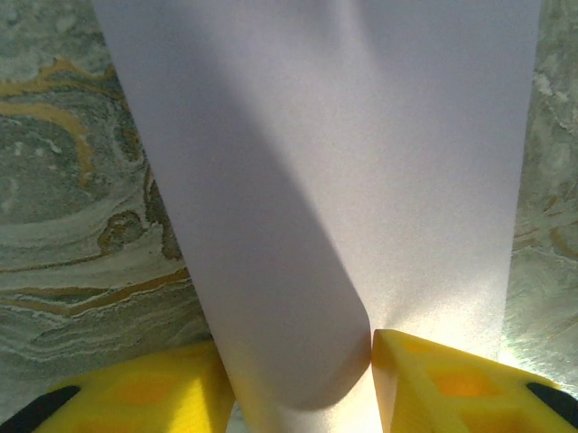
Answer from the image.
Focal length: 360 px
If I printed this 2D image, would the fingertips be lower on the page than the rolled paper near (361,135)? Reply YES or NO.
YES.
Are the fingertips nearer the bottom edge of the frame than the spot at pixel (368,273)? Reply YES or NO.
YES.
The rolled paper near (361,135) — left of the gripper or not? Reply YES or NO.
NO
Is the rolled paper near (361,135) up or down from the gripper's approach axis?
In the tool frame, pointing straight at the rolled paper near (361,135) requires the gripper to move up.
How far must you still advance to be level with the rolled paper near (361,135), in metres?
Along the gripper's pointing direction, the rolled paper near (361,135) lies ahead of the fingertips by 0.008 m.
